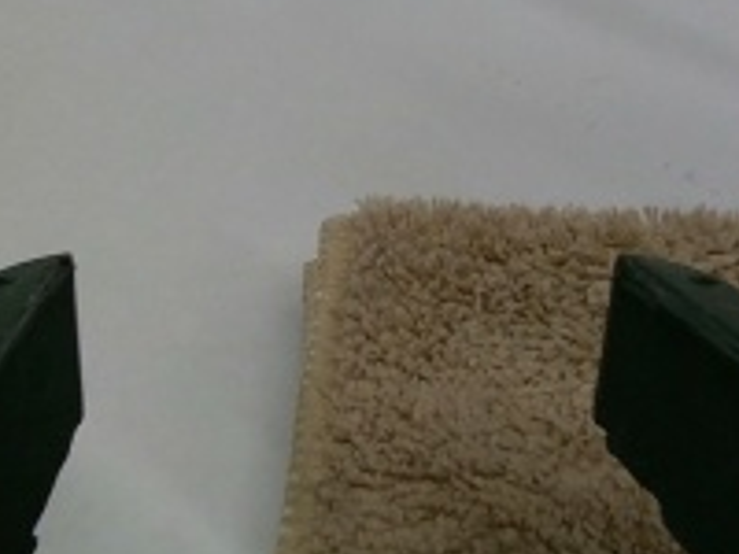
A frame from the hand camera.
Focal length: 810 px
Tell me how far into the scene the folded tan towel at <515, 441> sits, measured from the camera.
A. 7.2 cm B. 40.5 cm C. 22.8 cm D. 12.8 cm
D. 12.8 cm
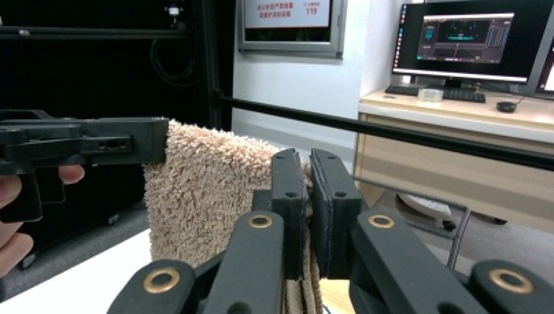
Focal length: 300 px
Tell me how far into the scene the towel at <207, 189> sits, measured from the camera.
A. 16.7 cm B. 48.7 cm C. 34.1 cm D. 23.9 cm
A. 16.7 cm
